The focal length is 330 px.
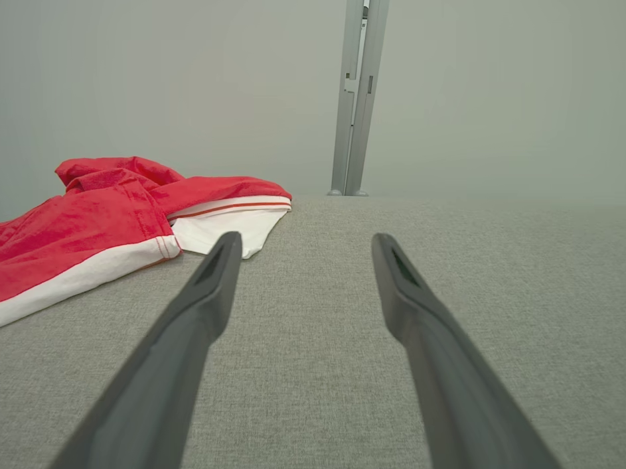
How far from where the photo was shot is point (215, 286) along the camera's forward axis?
79 mm

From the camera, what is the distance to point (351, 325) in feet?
0.850

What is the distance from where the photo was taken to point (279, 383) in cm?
21.7

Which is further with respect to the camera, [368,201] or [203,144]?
[203,144]

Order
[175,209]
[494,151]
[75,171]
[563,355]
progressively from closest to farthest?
[563,355]
[175,209]
[75,171]
[494,151]

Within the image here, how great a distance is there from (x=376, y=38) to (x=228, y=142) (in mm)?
375

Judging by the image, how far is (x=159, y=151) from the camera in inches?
28.57

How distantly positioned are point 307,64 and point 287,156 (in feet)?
0.656

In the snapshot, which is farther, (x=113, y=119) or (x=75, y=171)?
(x=113, y=119)

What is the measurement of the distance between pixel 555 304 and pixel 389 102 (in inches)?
21.02

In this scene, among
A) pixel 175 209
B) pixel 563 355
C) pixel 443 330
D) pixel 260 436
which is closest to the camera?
pixel 443 330

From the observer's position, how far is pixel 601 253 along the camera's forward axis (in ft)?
1.221

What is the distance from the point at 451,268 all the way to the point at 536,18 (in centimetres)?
62.3

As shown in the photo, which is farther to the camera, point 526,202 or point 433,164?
point 433,164

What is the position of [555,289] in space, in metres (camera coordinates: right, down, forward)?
(0.225, 0.051, 0.309)

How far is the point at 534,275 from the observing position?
0.326 meters

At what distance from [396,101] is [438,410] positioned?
2.381 feet

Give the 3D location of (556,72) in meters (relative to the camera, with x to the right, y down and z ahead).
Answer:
(0.513, -0.341, 0.680)

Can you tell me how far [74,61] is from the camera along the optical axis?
0.616 metres

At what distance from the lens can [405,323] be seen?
0.272 ft

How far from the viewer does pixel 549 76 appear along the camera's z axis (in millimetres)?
683

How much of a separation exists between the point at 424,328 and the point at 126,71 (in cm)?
78.0

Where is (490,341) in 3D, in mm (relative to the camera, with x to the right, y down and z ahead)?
(136, 82, 254)
